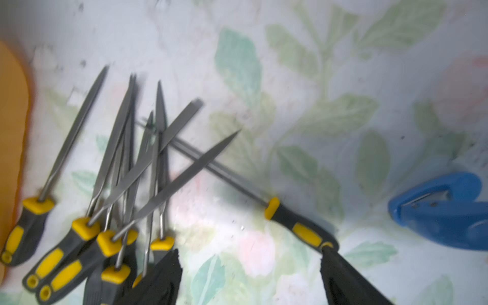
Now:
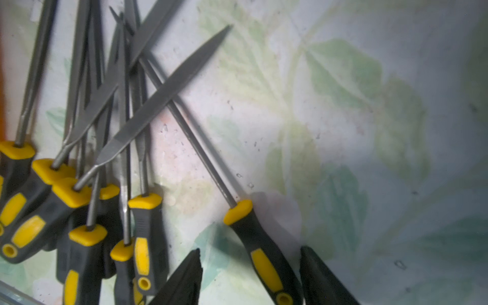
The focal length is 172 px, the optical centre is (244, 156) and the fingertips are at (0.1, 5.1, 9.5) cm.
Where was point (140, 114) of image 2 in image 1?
[173, 184]
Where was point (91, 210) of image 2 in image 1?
[120, 254]
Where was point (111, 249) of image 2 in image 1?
[131, 283]
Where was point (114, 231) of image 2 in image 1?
[133, 269]
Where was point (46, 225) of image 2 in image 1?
[82, 270]
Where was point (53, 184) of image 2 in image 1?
[94, 238]
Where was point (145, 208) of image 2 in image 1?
[164, 249]
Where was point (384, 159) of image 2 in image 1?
[321, 212]
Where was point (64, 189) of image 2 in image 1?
[103, 241]
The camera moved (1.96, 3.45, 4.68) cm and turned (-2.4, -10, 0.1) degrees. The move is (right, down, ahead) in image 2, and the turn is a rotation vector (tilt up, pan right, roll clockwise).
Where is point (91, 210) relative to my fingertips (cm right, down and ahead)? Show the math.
In image 1: (120, 254)
Lens distortion: small
Without the rotation = (120, 254) rotated by (2.4, 10, -0.1) degrees = (163, 236)
Disparity in x = 163 − 91 = 72 px
Pixels from centre = 163 − 244 = -81 px
Depth = (focal length × move right − pixels from centre × move ahead) ÷ disparity = (172 × 1.96 − (-81) × 4.68) ÷ 72 = (337.12 − (-379.08)) ÷ 72 = 716.2 ÷ 72 = 9.9 cm
Right of the camera ≈ -8.9 cm
Down from the camera ≈ 2.9 cm
Offset = (right, down, depth) − fingertips = (-8.9, 2.9, 9.9) − (0.1, 5.1, 9.5) = (-9.0, -2.2, 0.4) cm
Between the fingers? no
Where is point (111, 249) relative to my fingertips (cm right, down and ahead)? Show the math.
In image 1: (131, 283)
Lens distortion: small
Without the rotation = (131, 283) rotated by (2.4, 10, -0.1) degrees = (172, 262)
Disparity in x = 172 − 111 = 61 px
Pixels from centre = 172 − 244 = -72 px
Depth = (focal length × move right − pixels from centre × move ahead) ÷ disparity = (172 × 1.96 − (-72) × 4.68) ÷ 61 = (337.12 − (-336.96)) ÷ 61 = 674.08 ÷ 61 = 11.1 cm
Right of the camera ≈ -8.7 cm
Down from the camera ≈ 5.7 cm
Offset = (right, down, depth) − fingertips = (-8.7, 5.7, 11.1) − (0.1, 5.1, 9.5) = (-8.8, 0.6, 1.6) cm
Between the fingers? no
